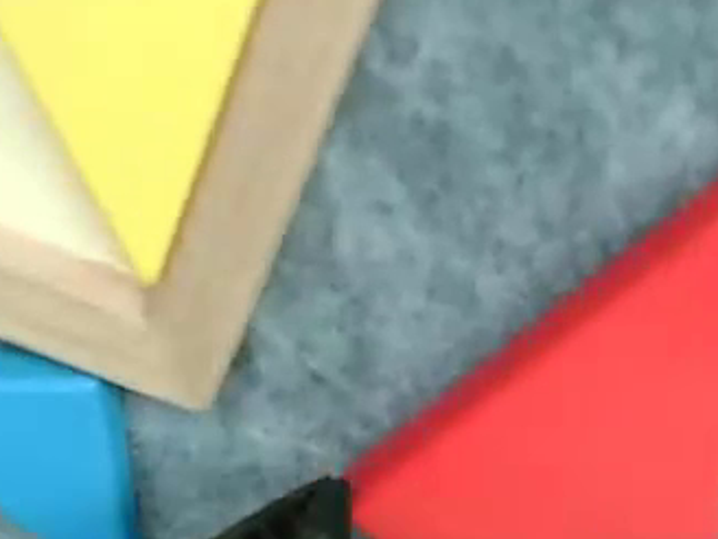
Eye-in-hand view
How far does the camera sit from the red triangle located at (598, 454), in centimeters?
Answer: 11.5
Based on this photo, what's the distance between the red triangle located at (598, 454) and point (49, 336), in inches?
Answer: 2.6
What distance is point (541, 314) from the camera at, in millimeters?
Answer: 118
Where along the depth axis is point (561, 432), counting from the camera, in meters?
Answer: 0.114
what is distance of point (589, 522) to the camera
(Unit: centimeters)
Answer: 11.9
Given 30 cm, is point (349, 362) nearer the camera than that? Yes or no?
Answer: yes
